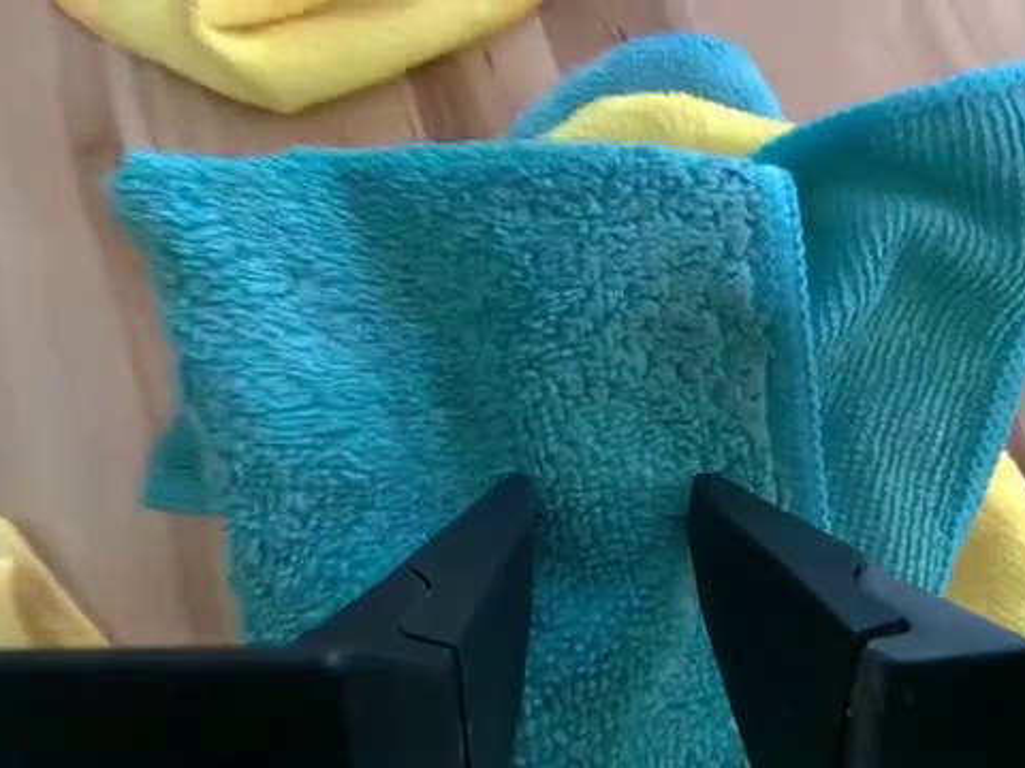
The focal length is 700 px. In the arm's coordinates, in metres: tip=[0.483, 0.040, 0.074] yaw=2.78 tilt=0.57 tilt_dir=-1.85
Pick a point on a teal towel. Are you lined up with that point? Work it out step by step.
Teal towel: at (605, 406)
Where the gripper would land: (620, 504)
Offset right in the image: about -0.003 m
Offset up in the image: about 0.015 m
Image right, in the arm's axes = (cos(yaw), sin(yaw)) = (cos(2.78), sin(2.78)) = (-0.935, 0.354)
Image up, in the arm's axes = (-sin(yaw), cos(yaw)) = (-0.354, -0.935)
Move = offset right * image right + offset up * image up = -0.003 * (-0.935, 0.354) + 0.015 * (-0.354, -0.935) = (-0.003, -0.015) m
Target = tip + move = (0.483, 0.040) + (-0.003, -0.015) = (0.480, 0.025) m
Distance to move = sqrt((-0.003)^2 + (-0.015)^2) = 0.015 m
Lined up (within 0.02 m)? 0.015 < 0.02, so yes
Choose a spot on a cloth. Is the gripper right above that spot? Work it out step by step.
Cloth: at (603, 532)
Where the gripper would land: (620, 504)
Offset right in the image: about -0.003 m
Offset up in the image: about -0.004 m
Image right, in the arm's axes = (cos(yaw), sin(yaw)) = (cos(2.78), sin(2.78)) = (-0.935, 0.354)
Image up, in the arm's axes = (-sin(yaw), cos(yaw)) = (-0.354, -0.935)
Move = offset right * image right + offset up * image up = -0.003 * (-0.935, 0.354) + (-0.004) * (-0.354, -0.935) = (0.004, 0.003) m
Target = tip + move = (0.483, 0.040) + (0.004, 0.003) = (0.487, 0.043) m
Distance to move = sqrt(0.004^2 + 0.003^2) = 0.005 m
Lined up (within 0.02 m)? 0.005 < 0.02, so yes
